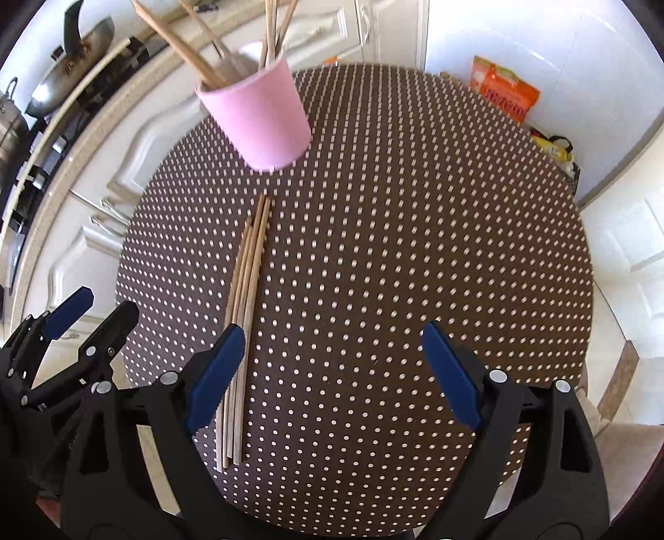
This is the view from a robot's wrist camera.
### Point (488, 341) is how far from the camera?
16.6 centimetres

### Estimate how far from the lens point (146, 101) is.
29.8 centimetres

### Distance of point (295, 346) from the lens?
18.8 centimetres

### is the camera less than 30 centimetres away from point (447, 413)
yes

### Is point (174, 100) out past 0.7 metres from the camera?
no

